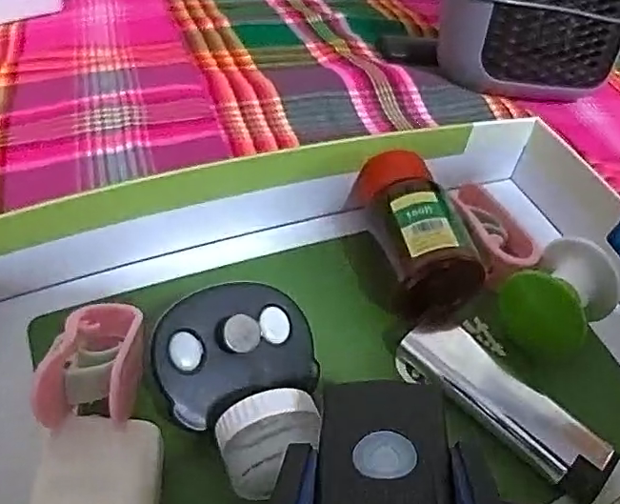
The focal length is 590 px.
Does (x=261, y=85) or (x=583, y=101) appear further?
(x=583, y=101)

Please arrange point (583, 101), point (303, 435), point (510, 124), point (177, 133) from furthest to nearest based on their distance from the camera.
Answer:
point (583, 101)
point (177, 133)
point (510, 124)
point (303, 435)

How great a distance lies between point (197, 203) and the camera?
18.8cm

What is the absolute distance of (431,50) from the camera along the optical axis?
327 mm

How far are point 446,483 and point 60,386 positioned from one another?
8.9 cm

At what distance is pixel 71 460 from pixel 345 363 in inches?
3.41

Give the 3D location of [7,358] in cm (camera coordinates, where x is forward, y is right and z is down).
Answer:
(16.2, -9.4, 3.0)

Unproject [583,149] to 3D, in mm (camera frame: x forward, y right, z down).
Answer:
(286, 144, -58)

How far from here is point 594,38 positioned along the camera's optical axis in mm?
284

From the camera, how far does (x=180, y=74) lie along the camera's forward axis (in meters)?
0.286

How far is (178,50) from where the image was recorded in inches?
12.10

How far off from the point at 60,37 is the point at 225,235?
20.1cm

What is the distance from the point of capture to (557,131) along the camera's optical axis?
0.952 feet

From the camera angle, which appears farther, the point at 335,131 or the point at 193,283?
the point at 335,131

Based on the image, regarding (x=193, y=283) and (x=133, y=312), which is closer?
(x=133, y=312)

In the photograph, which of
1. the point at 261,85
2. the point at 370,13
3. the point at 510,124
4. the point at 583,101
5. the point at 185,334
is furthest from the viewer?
the point at 370,13

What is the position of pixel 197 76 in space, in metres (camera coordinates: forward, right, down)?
(0.284, -0.058, -0.088)

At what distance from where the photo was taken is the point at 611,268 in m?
0.177

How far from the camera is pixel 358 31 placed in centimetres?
35.2

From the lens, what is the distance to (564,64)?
0.961 ft

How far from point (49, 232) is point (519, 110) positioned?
9.58 inches

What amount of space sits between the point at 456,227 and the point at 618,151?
0.182 meters

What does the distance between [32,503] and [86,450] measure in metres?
0.019
